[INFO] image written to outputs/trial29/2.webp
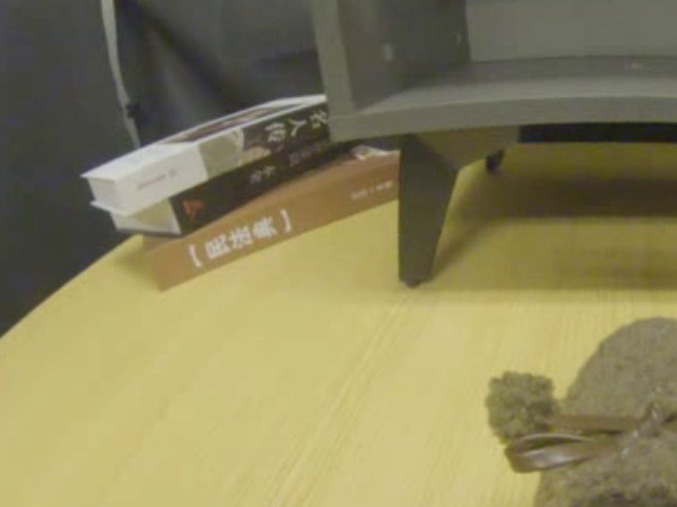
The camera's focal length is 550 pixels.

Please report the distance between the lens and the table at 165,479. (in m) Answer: Roughly 0.244m
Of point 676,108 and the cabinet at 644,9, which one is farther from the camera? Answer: The cabinet at 644,9
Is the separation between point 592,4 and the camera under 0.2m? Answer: No
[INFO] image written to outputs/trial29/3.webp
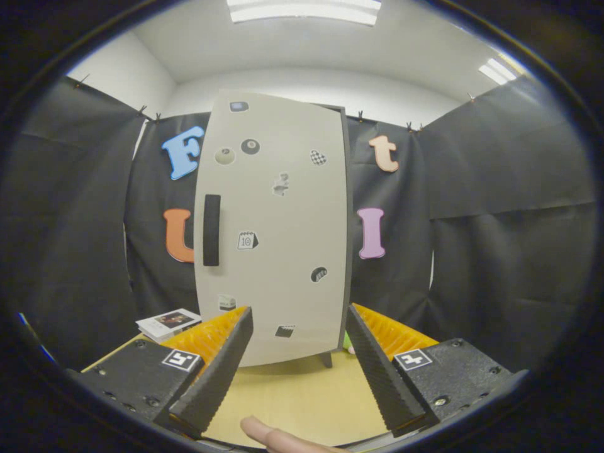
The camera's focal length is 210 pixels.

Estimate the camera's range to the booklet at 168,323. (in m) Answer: Roughly 0.539m
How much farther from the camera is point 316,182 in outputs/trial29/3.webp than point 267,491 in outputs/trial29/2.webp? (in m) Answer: 0.256m
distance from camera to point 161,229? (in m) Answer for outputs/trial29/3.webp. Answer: Roughly 0.903m
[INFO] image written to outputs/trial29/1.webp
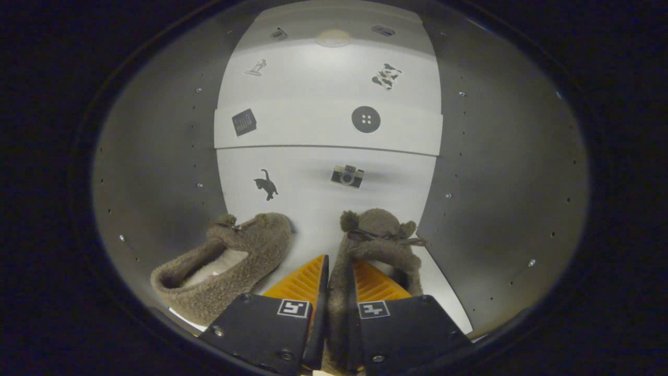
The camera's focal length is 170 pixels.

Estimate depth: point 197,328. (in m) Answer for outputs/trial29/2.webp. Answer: Roughly 0.373m
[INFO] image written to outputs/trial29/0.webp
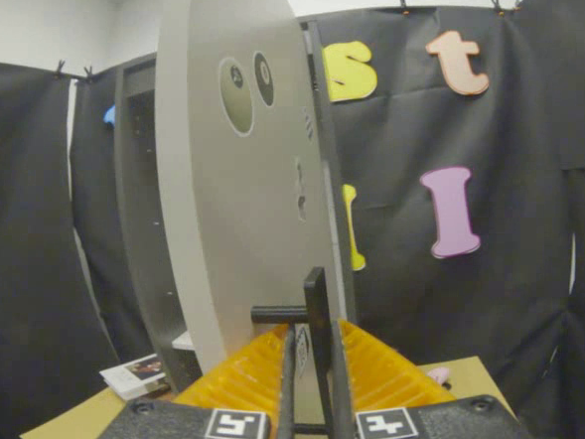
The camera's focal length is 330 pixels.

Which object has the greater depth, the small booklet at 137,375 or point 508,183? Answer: Point 508,183
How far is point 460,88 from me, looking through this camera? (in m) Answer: Roughly 0.898m
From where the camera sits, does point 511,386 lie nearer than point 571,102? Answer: No
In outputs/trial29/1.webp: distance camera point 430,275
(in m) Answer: Roughly 0.189m
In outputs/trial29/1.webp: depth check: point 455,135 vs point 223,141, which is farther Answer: Point 223,141
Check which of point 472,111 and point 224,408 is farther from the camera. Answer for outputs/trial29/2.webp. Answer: Point 224,408
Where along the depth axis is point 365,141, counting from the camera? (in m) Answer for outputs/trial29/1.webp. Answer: Roughly 0.214m
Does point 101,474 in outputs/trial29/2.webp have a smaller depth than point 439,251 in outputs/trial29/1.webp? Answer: No
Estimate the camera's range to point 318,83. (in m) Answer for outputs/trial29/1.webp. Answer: Roughly 0.181m
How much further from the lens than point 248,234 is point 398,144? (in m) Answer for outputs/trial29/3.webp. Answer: Roughly 0.794m
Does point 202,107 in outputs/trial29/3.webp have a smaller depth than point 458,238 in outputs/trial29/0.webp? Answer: No
